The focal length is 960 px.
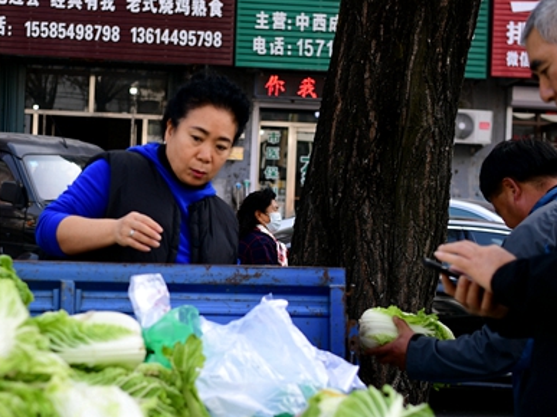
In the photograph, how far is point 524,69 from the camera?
57.9 feet

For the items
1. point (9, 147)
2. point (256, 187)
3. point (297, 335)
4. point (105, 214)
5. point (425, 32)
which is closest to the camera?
point (297, 335)

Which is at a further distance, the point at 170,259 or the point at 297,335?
the point at 170,259

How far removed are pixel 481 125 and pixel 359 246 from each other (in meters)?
13.7

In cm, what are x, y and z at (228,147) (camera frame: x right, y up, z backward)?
(-20, 24, -371)

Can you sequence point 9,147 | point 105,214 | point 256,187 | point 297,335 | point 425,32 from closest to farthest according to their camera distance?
point 297,335
point 105,214
point 425,32
point 9,147
point 256,187

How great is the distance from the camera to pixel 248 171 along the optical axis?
1761 cm

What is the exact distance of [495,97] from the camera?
18.4 metres

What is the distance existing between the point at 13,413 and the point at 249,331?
1205mm

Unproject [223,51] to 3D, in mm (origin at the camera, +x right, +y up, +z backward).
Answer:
(-964, 2756, -16906)

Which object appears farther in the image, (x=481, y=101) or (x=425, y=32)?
(x=481, y=101)

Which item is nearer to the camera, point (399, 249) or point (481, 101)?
point (399, 249)

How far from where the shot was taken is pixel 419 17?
15.4 ft

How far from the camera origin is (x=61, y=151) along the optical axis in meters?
10.7

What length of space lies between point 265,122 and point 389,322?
46.9 ft

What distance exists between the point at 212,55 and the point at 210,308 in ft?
45.2

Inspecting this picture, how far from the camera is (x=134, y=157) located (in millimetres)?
3752

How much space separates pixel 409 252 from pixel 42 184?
6.32 metres

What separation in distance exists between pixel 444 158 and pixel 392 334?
4.77 feet

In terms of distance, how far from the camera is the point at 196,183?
3.74 meters

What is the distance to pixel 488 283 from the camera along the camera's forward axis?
263cm

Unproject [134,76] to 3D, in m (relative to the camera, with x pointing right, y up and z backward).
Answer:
(-2.62, 2.40, -17.46)

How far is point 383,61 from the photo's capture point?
4727mm
